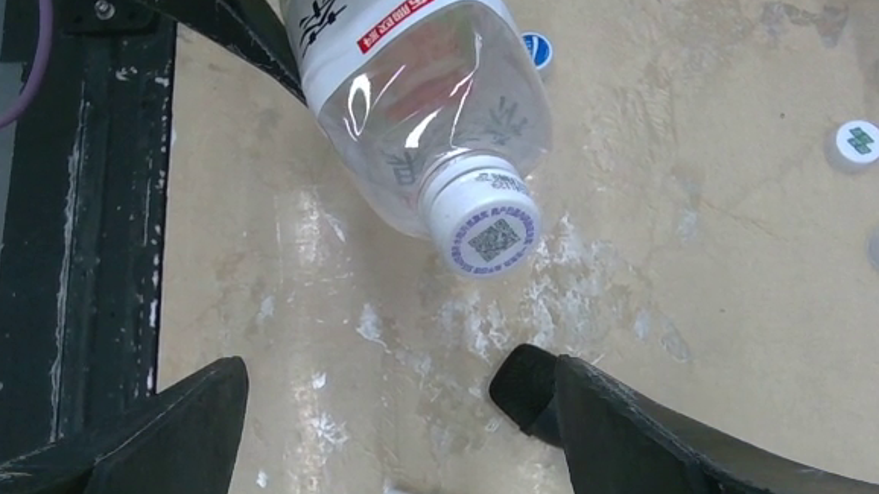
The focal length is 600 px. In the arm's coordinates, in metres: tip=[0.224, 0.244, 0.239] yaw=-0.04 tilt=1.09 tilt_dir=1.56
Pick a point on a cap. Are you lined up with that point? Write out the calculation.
Cap: at (481, 215)
Where the gripper would land if it went straight down: (426, 406)
Gap right in the picture ≈ 0.021 m
Gap up in the picture ≈ 0.040 m
Picture right, in the arm's axes = (cos(yaw), sin(yaw)) = (cos(-0.04), sin(-0.04)) = (0.999, -0.040)
Picture up, in the arm's axes = (-sin(yaw), cos(yaw)) = (0.040, 0.999)
Move = gap right · picture right + gap up · picture up = 0.021 · (0.999, -0.040) + 0.040 · (0.040, 0.999) = (0.023, 0.039) m
Goal = tip + move = (0.224, 0.244) + (0.023, 0.039) = (0.247, 0.283) m
Length of the move = √(0.023² + 0.039²) = 0.045 m
Lined up (within 0.02 m)? 0.045 ≥ 0.02, so no
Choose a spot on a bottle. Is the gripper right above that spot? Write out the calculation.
Bottle: at (420, 81)
Where the gripper would land if it went straight down: (426, 406)
Gap right in the picture ≈ 0.006 m
Gap up in the picture ≈ 0.084 m
Picture right, in the arm's axes = (cos(yaw), sin(yaw)) = (cos(-0.04), sin(-0.04)) = (0.999, -0.040)
Picture up, in the arm's axes = (-sin(yaw), cos(yaw)) = (0.040, 0.999)
Move = gap right · picture right + gap up · picture up = 0.006 · (0.999, -0.040) + 0.084 · (0.040, 0.999) = (0.009, 0.084) m
Goal = tip + move = (0.224, 0.244) + (0.009, 0.084) = (0.233, 0.328) m
Length of the move = √(0.009² + 0.084²) = 0.084 m
Lined up (within 0.02 m)? 0.084 ≥ 0.02, so no
